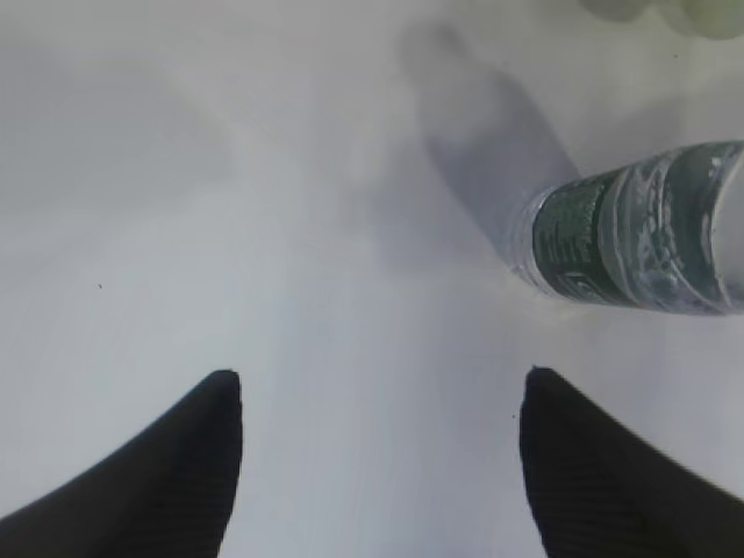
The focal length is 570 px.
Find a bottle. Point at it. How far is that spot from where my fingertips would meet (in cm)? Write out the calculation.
Where the fingertips would meet: pixel (382, 410), depth ~ 12.0 cm
Bottle: pixel (644, 235), depth ~ 18.4 cm
Ahead = object depth - fingertip depth = 18.4 - 12.0 = 6.4 cm
Right of the fingertips ~ 8.5 cm
Down from the fingertips ~ -4.0 cm
Straight-line distance = sqrt(ahead**2 + right**2 + down**2) = sqrt(6.4**2 + 8.5**2 + (-4.0)**2) = 11.4 cm
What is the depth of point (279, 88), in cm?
26.4
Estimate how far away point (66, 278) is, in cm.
24.8
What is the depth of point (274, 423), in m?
0.261
